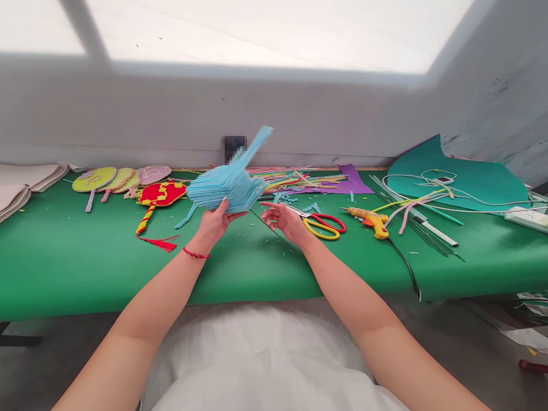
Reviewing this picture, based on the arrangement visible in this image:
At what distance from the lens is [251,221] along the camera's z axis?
19.38 inches

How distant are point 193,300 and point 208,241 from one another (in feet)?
0.668

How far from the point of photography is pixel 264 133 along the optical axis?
42.8cm

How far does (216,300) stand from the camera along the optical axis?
387 millimetres

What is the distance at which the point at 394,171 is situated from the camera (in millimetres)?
851

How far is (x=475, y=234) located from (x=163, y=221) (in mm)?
857

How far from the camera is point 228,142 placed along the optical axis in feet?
2.057

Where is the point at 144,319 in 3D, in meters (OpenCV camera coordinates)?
(-0.193, 0.225, 0.250)

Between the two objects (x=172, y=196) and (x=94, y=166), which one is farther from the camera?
(x=94, y=166)

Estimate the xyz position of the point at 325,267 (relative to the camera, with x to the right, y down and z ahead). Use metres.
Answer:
(0.096, 0.155, 0.365)

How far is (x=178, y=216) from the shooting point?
48.7 centimetres

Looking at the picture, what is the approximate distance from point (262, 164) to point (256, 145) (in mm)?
330

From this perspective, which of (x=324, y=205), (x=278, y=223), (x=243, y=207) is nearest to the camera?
(x=243, y=207)

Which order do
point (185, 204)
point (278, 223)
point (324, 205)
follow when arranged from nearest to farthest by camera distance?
1. point (278, 223)
2. point (185, 204)
3. point (324, 205)

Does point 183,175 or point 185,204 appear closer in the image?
point 185,204

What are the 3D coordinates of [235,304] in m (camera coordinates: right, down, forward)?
(-0.082, 0.275, 0.378)

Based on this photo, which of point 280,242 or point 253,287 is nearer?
point 253,287

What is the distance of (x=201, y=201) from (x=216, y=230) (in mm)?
85

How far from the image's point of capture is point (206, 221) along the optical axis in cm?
35.1

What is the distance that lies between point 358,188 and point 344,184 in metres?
0.049

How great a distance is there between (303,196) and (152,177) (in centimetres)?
52.4

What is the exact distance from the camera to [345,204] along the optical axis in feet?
2.024

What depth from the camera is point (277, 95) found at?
59.9 centimetres
